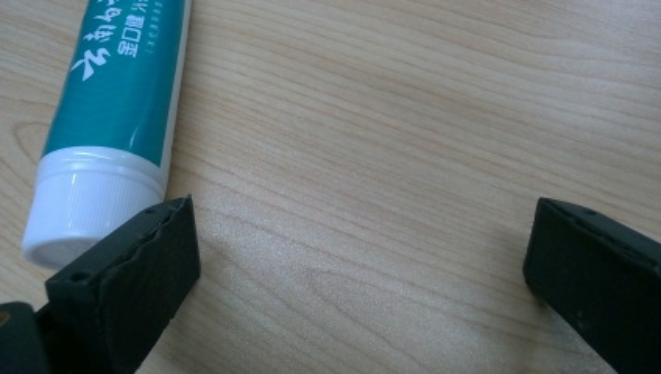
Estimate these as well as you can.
Q: What is the depth value of the surface at (346, 239)?
A: about 10.2 centimeters
Q: Depth comparison between the surface at (518, 250) and the surface at (148, 240): which is farther?
A: the surface at (518, 250)
Q: Quick one: depth of the surface at (652, 181)?
A: about 11.1 centimeters
Q: Where along the depth axis is the surface at (334, 72), counting from the camera?
A: about 13.1 centimeters
